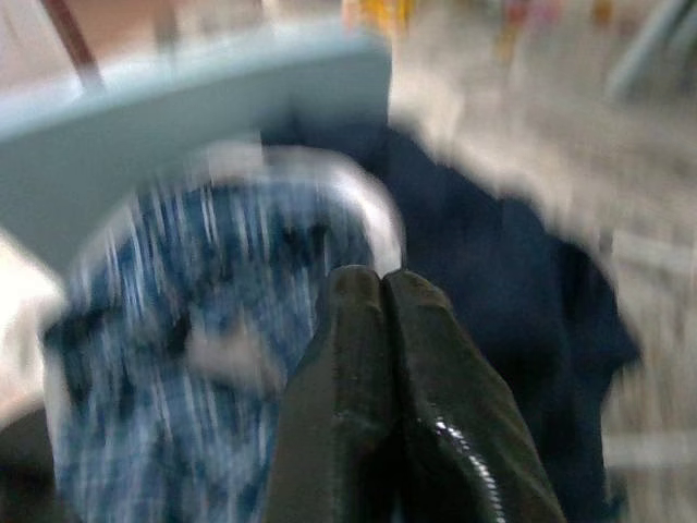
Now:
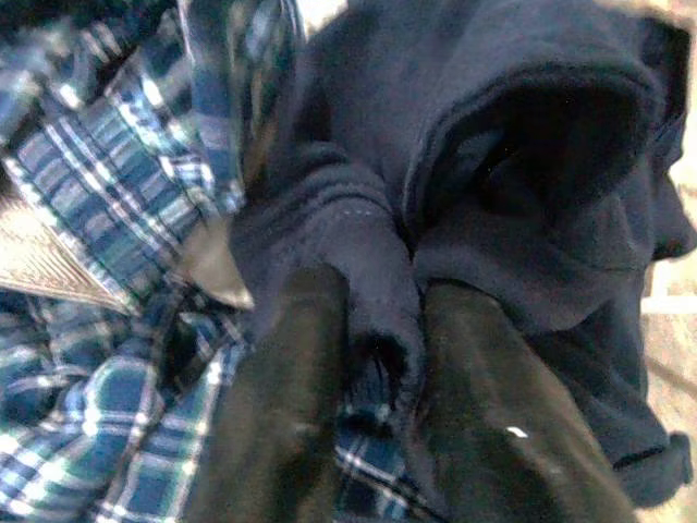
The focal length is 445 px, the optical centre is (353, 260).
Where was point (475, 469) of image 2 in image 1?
on the gripper
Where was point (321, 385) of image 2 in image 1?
on the gripper
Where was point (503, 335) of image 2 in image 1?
on the gripper
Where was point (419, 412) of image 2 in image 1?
on the gripper
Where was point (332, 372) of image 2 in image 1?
on the gripper
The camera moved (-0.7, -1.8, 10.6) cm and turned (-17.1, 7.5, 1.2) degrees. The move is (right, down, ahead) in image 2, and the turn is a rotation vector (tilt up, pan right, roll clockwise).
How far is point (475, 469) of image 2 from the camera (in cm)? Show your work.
Match in image 1: it moves with the camera, so can't triangulate
Depth ≈ 5.7 cm
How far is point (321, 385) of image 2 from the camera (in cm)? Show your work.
Match in image 1: it moves with the camera, so can't triangulate
Depth ≈ 6.0 cm
